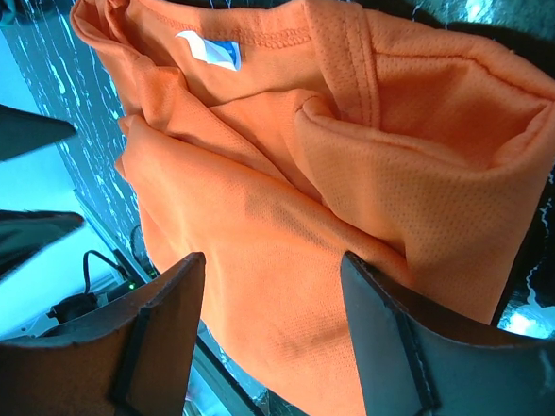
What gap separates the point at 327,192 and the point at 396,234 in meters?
0.03

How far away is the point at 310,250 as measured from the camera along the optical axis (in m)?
0.15

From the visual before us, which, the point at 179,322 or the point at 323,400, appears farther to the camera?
the point at 323,400

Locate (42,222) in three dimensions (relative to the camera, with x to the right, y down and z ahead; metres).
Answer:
(-0.147, 0.009, 0.228)

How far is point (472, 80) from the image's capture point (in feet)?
0.29

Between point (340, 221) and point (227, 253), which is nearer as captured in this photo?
point (340, 221)

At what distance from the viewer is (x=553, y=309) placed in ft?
0.33

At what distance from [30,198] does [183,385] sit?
783 millimetres

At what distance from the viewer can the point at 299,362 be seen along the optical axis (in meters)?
0.18

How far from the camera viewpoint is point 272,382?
8.04 inches

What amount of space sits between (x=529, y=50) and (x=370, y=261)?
0.242 feet

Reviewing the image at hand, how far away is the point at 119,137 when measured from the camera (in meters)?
0.34

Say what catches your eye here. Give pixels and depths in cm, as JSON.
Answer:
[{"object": "little white tag", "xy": [208, 48], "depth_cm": 14.9}]

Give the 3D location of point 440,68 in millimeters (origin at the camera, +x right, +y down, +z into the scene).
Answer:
(40, -35, 91)

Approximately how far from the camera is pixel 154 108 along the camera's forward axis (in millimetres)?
199

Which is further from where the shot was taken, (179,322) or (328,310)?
(328,310)

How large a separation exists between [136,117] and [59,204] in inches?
27.15

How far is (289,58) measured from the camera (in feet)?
0.42
